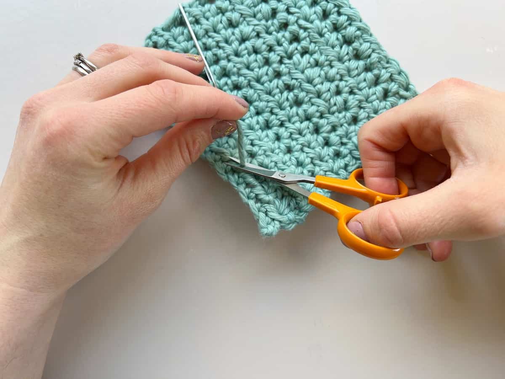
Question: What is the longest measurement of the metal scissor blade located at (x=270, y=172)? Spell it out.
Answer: two inches

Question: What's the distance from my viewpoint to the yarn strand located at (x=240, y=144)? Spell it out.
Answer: twelve inches

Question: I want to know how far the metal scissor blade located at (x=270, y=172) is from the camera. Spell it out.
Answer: twelve inches

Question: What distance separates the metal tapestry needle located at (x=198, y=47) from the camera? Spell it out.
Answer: thirteen inches

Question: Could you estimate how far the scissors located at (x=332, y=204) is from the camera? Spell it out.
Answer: twelve inches

